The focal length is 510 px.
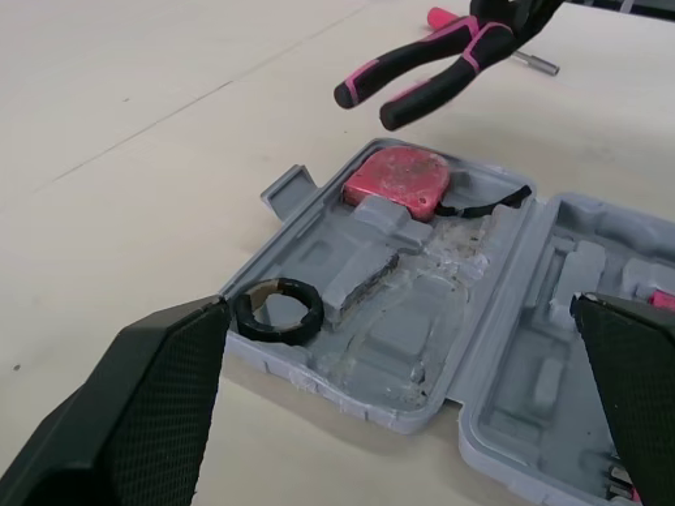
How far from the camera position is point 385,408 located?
20.8 cm

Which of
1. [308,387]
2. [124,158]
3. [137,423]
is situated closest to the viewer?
[137,423]

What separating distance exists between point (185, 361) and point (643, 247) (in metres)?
0.306

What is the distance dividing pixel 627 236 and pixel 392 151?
0.523ft

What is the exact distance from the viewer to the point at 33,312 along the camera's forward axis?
0.280 m

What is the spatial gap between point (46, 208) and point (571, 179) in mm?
368

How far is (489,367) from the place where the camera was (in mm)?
222

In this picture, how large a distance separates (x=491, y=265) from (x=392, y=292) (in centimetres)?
5.9

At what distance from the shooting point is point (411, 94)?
296mm

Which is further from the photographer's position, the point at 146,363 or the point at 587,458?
the point at 587,458

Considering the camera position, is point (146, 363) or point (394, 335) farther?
point (394, 335)

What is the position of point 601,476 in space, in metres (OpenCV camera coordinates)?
(0.106, 0.090, 0.198)

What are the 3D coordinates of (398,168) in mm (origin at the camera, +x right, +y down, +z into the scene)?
(40, -55, 341)

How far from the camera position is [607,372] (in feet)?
0.291

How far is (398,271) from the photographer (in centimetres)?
28.7

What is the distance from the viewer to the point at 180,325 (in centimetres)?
7.9

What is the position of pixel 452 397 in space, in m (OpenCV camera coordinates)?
(0.049, 0.061, 0.214)

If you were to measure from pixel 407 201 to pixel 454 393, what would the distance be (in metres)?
0.139

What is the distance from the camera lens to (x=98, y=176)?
374 mm

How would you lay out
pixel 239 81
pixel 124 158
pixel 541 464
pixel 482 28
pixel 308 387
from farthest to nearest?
pixel 239 81
pixel 124 158
pixel 482 28
pixel 308 387
pixel 541 464

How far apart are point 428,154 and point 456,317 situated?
0.440 ft

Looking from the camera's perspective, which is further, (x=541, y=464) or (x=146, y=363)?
(x=541, y=464)

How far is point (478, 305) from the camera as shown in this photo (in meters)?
0.260
